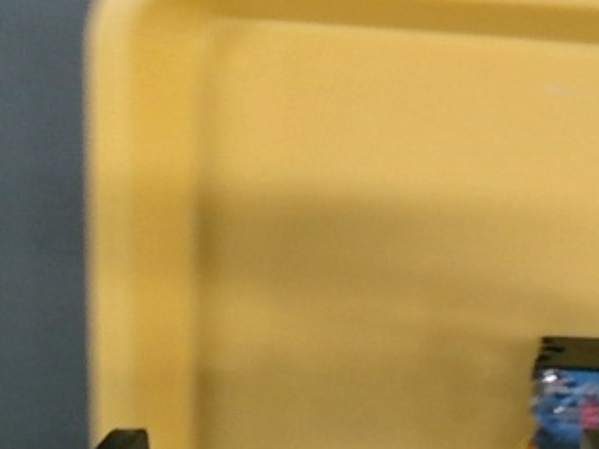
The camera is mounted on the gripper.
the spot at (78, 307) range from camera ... 318 millimetres.
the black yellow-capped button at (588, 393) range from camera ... 219 millimetres.
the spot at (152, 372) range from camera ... 288 millimetres.
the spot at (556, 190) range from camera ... 237 millimetres.
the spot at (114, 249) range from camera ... 269 millimetres.
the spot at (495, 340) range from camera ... 255 millimetres.
